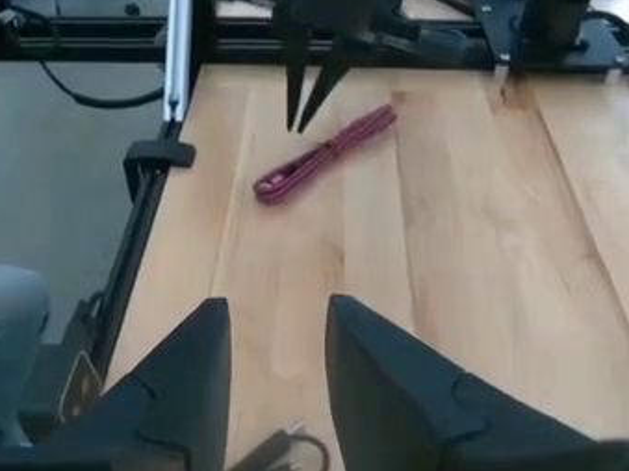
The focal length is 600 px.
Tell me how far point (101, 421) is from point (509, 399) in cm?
4.6

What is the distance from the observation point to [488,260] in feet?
1.52

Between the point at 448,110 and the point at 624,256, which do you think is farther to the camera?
the point at 448,110

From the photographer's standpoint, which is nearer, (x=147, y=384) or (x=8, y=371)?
(x=147, y=384)

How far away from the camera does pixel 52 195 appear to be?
171.8 centimetres

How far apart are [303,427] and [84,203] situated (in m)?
1.51

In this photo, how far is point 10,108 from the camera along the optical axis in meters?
2.04

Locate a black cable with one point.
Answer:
(273, 464)

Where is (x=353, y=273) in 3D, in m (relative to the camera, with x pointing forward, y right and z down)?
(0.447, 0.026, 0.027)

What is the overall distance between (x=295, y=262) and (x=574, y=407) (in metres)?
0.20

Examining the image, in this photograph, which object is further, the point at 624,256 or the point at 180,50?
the point at 180,50

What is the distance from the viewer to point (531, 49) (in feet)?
2.09

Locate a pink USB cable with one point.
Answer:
(325, 154)

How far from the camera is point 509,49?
2.077 ft

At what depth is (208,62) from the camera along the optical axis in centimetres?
64.6

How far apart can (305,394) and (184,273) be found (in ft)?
0.42

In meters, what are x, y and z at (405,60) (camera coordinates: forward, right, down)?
(0.648, 0.092, -0.184)

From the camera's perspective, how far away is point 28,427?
0.30 m

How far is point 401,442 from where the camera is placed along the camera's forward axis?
76 mm
